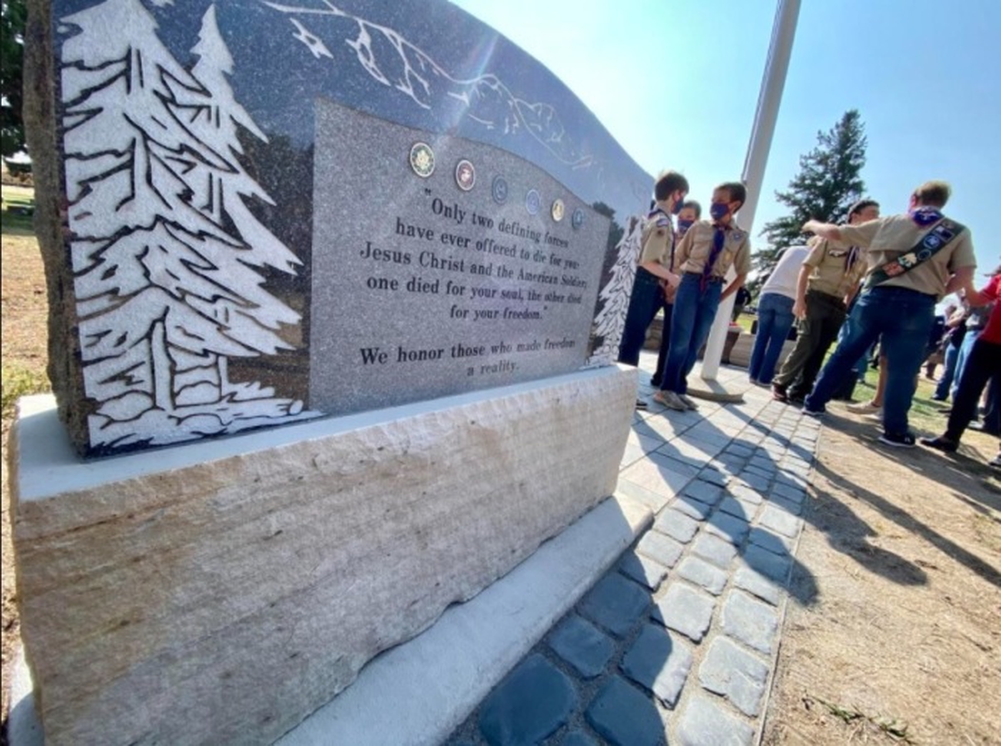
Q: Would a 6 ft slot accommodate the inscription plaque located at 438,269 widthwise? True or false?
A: True
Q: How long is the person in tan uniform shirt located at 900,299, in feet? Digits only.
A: 5.6
